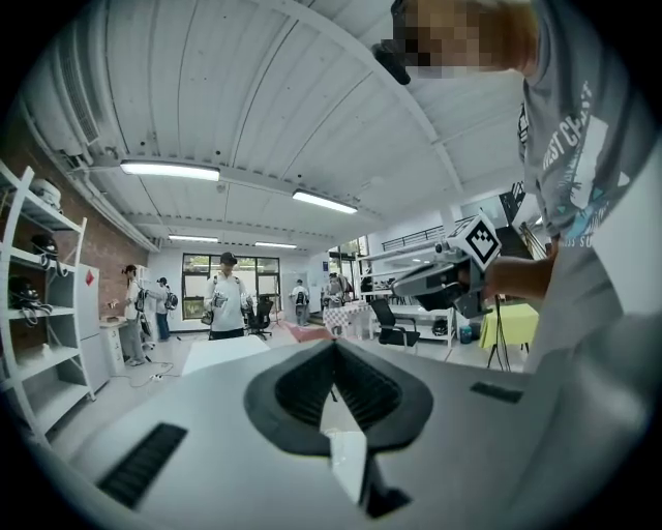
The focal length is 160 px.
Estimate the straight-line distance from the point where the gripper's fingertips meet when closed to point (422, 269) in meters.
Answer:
0.227

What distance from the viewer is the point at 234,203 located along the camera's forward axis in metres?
2.554

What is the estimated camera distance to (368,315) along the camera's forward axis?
10.907ft

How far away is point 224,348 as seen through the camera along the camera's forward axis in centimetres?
101.5

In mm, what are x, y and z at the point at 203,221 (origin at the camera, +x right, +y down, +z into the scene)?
(-2863, -941, 2855)

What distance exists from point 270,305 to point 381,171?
374.5cm

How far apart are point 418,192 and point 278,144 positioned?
8.615 ft

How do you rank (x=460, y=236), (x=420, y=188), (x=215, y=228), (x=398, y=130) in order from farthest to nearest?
(x=215, y=228)
(x=420, y=188)
(x=398, y=130)
(x=460, y=236)

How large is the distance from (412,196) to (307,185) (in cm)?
210.3

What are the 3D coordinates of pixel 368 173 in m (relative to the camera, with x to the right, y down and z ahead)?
(0.578, -1.394, 2.196)

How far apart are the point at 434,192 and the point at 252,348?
150.69 inches

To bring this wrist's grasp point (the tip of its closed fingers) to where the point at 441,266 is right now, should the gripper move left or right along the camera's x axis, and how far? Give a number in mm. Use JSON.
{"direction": "right", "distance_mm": 176}

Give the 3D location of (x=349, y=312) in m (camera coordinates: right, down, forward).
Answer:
(0.323, 0.901, 2.779)

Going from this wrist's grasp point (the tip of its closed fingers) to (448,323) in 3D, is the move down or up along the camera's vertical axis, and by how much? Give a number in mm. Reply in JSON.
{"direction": "down", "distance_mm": 934}

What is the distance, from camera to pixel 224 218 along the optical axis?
3.047 m

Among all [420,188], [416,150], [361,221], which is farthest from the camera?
[361,221]

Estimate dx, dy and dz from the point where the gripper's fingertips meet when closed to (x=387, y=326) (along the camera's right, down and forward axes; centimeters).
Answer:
(72.8, 78.5, 180.0)

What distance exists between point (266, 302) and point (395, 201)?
3.832m

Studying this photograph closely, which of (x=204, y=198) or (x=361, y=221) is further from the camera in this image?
(x=361, y=221)

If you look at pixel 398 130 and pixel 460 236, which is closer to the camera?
pixel 460 236

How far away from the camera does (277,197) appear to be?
2615mm

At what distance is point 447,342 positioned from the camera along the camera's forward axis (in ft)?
7.352

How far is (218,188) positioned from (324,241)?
3261 mm

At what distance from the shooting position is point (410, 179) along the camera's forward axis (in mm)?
2344

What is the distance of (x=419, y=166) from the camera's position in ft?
6.527

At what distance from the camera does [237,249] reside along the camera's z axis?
14.944 feet
